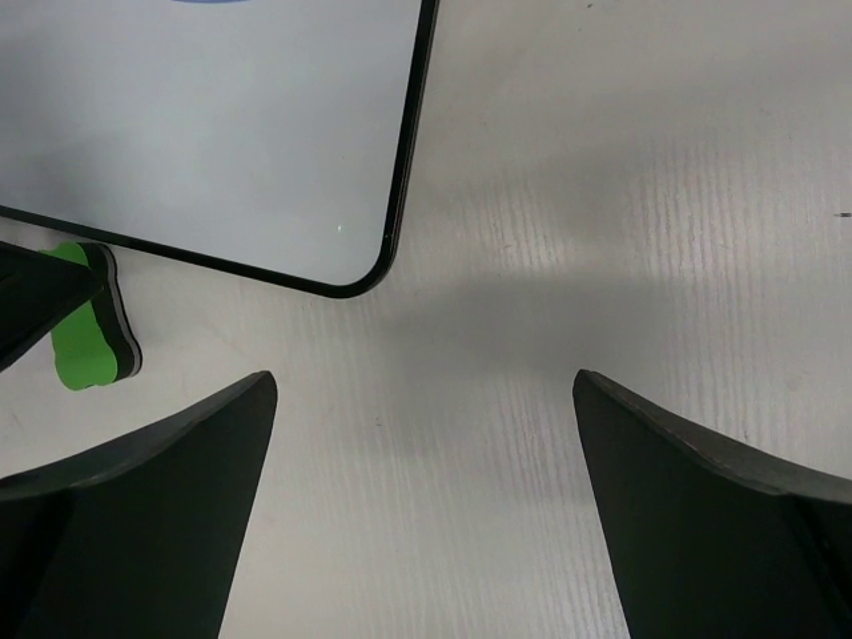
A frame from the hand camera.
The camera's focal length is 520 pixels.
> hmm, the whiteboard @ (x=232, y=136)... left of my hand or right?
left
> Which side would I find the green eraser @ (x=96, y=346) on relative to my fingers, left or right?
left
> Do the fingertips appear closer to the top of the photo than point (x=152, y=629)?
yes
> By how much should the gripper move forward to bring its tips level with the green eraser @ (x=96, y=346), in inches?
2.9
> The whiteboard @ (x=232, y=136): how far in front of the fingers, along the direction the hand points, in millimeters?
130
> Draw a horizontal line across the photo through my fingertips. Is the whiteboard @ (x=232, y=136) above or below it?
above
